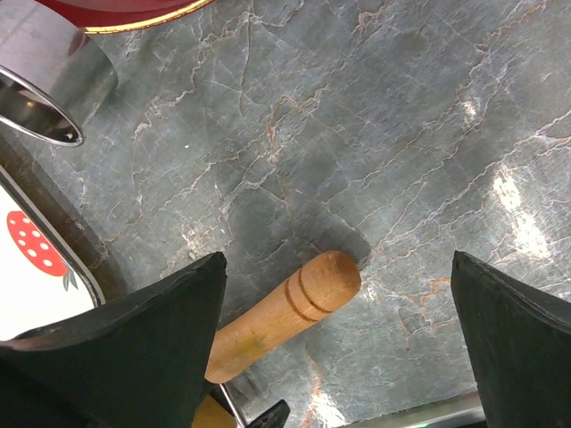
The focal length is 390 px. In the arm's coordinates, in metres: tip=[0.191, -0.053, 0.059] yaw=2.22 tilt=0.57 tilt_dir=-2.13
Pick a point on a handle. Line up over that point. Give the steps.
Handle: at (322, 285)
Spot straight below the gripper: (361, 211)
Error right in the picture ~ -0.014 m
Error up in the picture ~ -0.030 m
Picture right, in the arm's axes = (cos(yaw), sin(yaw)) = (cos(2.22), sin(2.22)) = (-0.605, 0.797)
Picture up, in the arm's axes = (-sin(yaw), cos(yaw)) = (-0.797, -0.605)
Move = error right * picture right + error up * picture up = -0.014 * (-0.605, 0.797) + (-0.030) * (-0.797, -0.605) = (0.032, 0.007) m
New position = tip + move = (0.191, -0.053) + (0.032, 0.007) = (0.223, -0.046) m
Distance to move = sqrt(0.032**2 + 0.007**2) = 0.033 m
Lined up before moving (within 0.02 m)? 0.033 >= 0.02, so no
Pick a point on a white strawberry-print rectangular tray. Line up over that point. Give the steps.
White strawberry-print rectangular tray: at (26, 292)
Spot straight below the gripper: (361, 211)
Error right in the picture ~ -0.240 m
Error up in the picture ~ -0.079 m
Picture right, in the arm's axes = (cos(yaw), sin(yaw)) = (cos(2.22), sin(2.22)) = (-0.605, 0.797)
Picture up, in the arm's axes = (-sin(yaw), cos(yaw)) = (-0.797, -0.605)
Move = error right * picture right + error up * picture up = -0.240 * (-0.605, 0.797) + (-0.079) * (-0.797, -0.605) = (0.208, -0.143) m
New position = tip + move = (0.191, -0.053) + (0.208, -0.143) = (0.399, -0.196) m
Distance to move = sqrt(0.208**2 + (-0.143)**2) = 0.252 m
Lined up before moving (within 0.02 m)? 0.252 >= 0.02, so no
